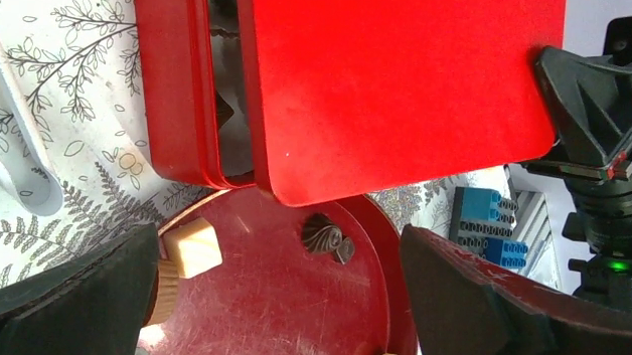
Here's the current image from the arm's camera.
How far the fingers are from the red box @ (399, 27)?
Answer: 11.3 cm from the fingertips.
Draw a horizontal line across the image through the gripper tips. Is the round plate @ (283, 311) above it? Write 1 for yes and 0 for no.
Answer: 0.
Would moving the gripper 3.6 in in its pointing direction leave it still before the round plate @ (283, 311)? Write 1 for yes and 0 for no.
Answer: 0
